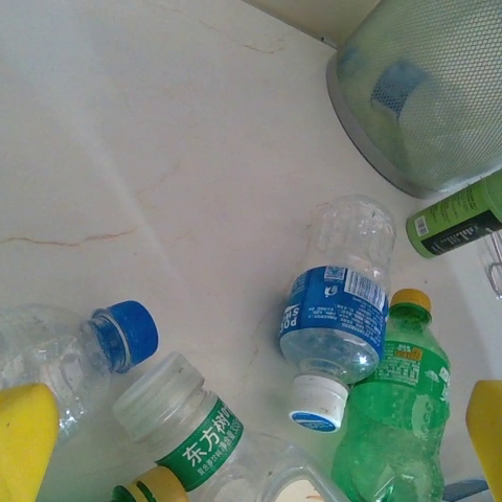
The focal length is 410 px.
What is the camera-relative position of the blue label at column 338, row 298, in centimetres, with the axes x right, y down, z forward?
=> (5.0, 2.8, 24.1)
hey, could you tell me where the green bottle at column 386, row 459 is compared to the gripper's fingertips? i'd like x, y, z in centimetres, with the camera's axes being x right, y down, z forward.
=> (7.1, 8.0, 13.0)
